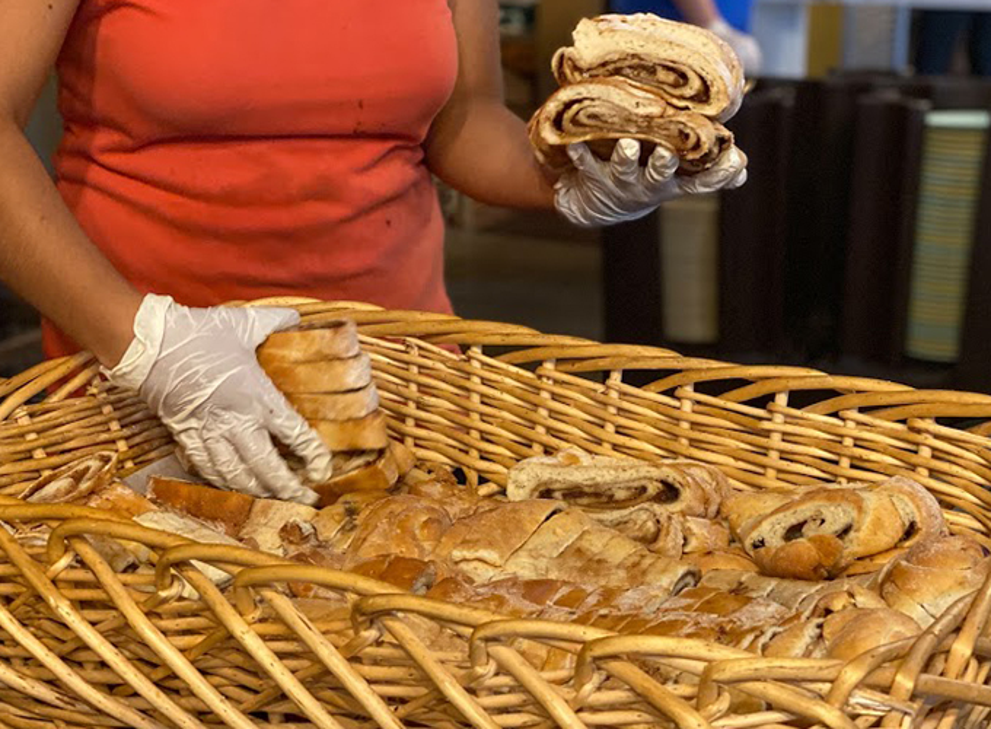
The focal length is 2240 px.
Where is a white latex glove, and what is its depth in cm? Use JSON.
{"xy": [220, 397], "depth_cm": 152.2}
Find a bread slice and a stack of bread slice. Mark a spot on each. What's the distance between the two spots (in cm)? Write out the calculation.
Bread slice: pixel (624, 121), depth: about 155.2 cm
Stack of bread slice: pixel (641, 92), depth: about 152.7 cm
Offset across the image: about 2.0 cm
Depth offset = 155.2 - 152.7 = 2.5 cm
Straight-line distance = sqrt(offset across the image^2 + depth offset^2) = sqrt(2.0^2 + 2.5^2) = 3.2 cm
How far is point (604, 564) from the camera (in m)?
1.402
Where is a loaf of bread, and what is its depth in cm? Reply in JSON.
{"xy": [555, 550], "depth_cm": 142.0}
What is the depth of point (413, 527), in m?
1.443
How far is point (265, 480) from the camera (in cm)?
154.6
